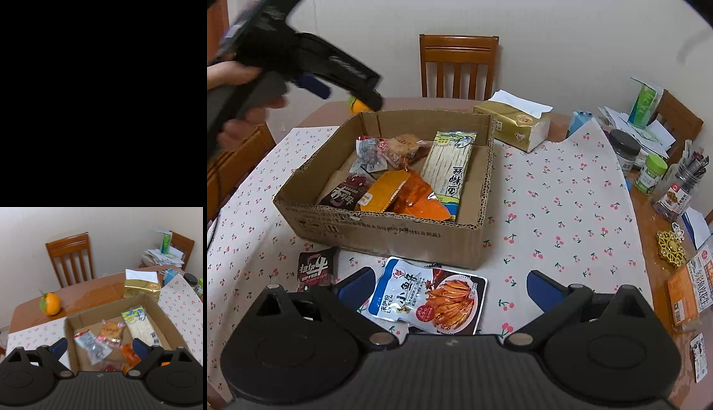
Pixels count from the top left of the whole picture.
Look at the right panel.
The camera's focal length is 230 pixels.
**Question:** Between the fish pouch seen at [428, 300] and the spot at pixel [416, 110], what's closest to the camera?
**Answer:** the fish pouch seen at [428, 300]

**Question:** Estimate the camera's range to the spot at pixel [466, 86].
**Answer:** 110.1 centimeters

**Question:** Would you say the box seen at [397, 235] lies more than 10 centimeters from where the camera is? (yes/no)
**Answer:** yes

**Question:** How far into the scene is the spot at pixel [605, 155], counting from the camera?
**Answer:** 35.9 centimeters

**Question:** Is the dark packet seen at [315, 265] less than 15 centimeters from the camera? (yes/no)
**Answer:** no

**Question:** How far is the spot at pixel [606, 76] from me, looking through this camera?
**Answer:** 90.4 centimeters

